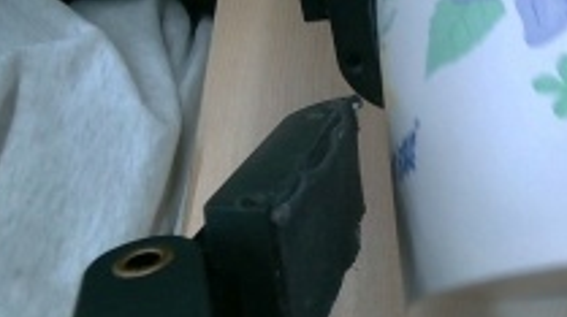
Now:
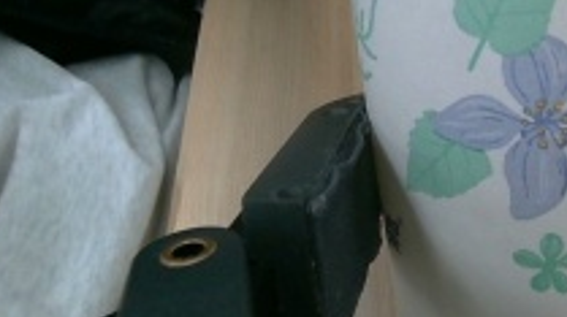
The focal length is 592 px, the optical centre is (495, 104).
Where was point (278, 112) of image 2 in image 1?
[306, 71]
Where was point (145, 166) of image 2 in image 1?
[159, 125]
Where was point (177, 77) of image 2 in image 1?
[195, 19]
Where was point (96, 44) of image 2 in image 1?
out of view
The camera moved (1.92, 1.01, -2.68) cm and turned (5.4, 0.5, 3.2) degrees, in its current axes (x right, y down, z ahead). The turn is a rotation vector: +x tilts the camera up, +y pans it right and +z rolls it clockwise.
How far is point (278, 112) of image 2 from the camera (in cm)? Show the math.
In image 1: (306, 71)
Lens distortion: small
Corrected for the turn = (306, 71) rotated by (-5.4, -0.5, -3.2) degrees = (300, 138)
Parallax in y = 138 - 112 = 26 px
Pixels from centre = 138 - 104 = 34 px
Depth = (focal length · move down - pixels from centre · move ahead) / parallax = (592 · 1.01 - 34 · (-2.68)) / 26 = (597.92 - (-91.12)) / 26 = 689.04 / 26 = 26.5 cm
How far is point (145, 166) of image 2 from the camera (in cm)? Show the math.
In image 1: (159, 125)
Lens distortion: small
Corrected for the turn = (159, 125) rotated by (-5.4, -0.5, -3.2) degrees = (152, 201)
Parallax in y = 201 - 166 = 35 px
Pixels from centre = 201 - 104 = 97 px
Depth = (focal length · move down - pixels from centre · move ahead) / parallax = (592 · 1.01 - 97 · (-2.68)) / 35 = (597.92 - (-259.96)) / 35 = 857.88 / 35 = 24.5 cm
